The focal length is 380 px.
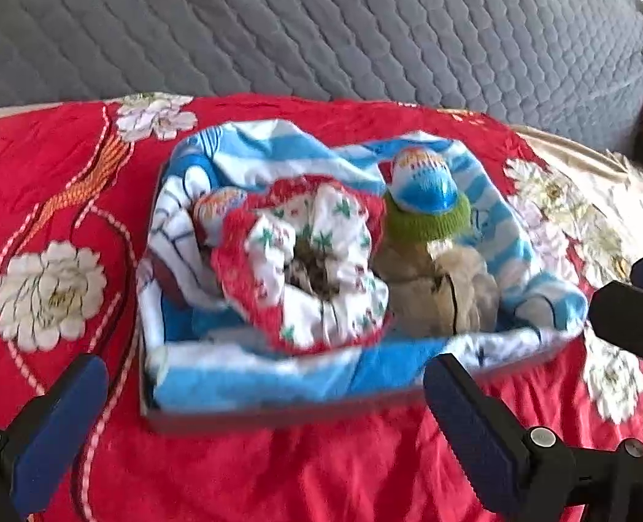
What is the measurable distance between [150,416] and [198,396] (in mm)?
29

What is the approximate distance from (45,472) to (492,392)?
0.876 ft

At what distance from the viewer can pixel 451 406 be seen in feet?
0.322

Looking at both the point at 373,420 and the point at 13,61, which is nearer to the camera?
the point at 373,420

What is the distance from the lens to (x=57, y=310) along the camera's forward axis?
203 millimetres

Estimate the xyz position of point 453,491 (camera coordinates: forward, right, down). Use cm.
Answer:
(18.7, 8.4, 13.7)

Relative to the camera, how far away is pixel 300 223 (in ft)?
0.733

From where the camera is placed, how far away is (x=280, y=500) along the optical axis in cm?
17.4

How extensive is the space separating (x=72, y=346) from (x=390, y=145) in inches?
12.05

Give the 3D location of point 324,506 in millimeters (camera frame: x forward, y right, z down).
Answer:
(175, 6, 132)

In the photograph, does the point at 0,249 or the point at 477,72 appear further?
the point at 477,72

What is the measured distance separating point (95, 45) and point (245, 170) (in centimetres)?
35.1

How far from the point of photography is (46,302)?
203mm

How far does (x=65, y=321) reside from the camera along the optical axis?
0.201 m

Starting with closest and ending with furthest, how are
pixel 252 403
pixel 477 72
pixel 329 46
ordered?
1. pixel 252 403
2. pixel 329 46
3. pixel 477 72

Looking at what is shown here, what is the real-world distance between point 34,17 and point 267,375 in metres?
0.565

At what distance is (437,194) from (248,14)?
1.388 feet

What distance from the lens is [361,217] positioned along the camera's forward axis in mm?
223

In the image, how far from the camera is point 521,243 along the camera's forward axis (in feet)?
0.945

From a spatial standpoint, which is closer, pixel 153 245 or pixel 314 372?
pixel 314 372

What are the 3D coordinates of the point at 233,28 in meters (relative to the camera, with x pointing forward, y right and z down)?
(0.469, -0.119, -0.341)

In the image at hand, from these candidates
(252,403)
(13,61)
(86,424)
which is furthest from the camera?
(13,61)

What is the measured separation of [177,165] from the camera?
0.277 m
